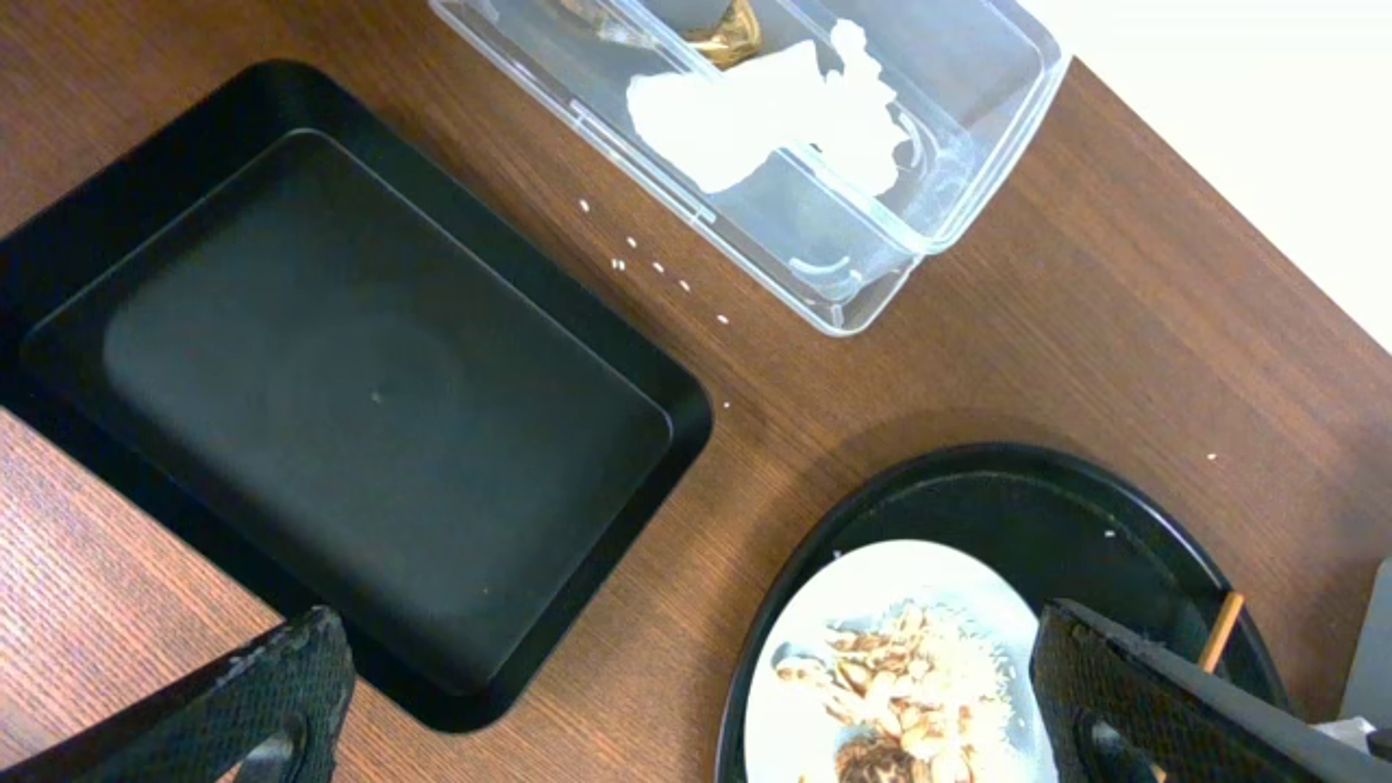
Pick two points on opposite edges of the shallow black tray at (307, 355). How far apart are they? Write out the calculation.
True size ≈ 27.5 cm
Edge pixels: (87, 183), (605, 573)
Apparent size = √((605 − 87)² + (573 − 183)²) = 648 px
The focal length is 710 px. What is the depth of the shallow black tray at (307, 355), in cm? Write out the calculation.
Distance from the camera = focal length × true size ÷ apparent size = 710 × 27.5 ÷ 648 = 30.1 cm
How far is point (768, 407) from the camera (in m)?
0.393
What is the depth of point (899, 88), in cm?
46.2
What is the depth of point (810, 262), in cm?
41.1
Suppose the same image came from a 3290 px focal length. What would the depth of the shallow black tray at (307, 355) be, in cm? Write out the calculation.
Distance from the camera = focal length × true size ÷ apparent size = 3290 × 27.5 ÷ 648 = 139.6 cm
